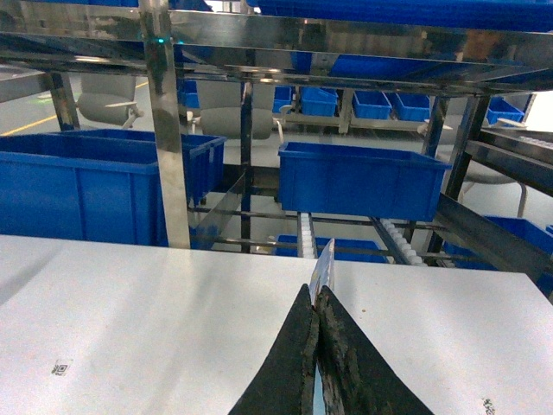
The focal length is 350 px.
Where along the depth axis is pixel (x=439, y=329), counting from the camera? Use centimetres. Estimated at 44.7 centimetres.
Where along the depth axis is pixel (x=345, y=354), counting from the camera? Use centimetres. Estimated at 7.2 centimetres.
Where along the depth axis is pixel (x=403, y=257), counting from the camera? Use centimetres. Estimated at 75.4 centimetres.
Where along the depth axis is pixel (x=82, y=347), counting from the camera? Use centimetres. Estimated at 39.5 centimetres.
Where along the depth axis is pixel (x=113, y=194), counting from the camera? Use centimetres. Estimated at 61.4 centimetres.
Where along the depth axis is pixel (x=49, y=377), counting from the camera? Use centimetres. Estimated at 36.2 centimetres.
